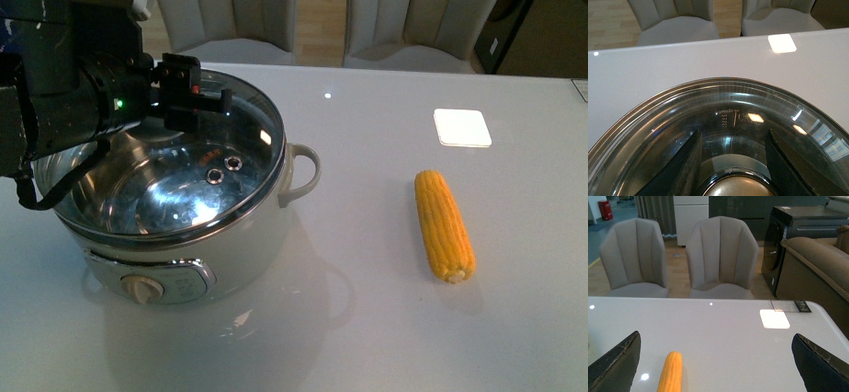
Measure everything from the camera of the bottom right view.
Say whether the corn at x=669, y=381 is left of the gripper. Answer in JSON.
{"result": true}

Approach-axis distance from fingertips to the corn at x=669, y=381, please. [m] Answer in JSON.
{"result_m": 0.168}

